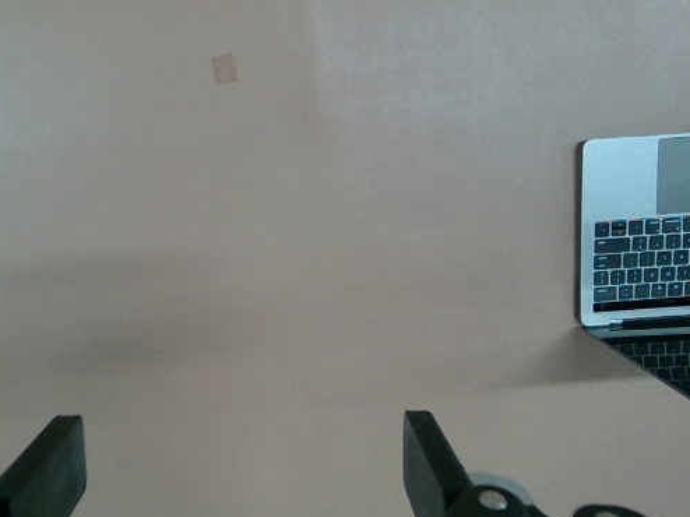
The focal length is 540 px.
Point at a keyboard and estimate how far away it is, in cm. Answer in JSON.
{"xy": [659, 261], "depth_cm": 59.8}
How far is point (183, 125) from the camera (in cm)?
58.0
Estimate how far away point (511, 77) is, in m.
0.576
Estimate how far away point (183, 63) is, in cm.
57.1
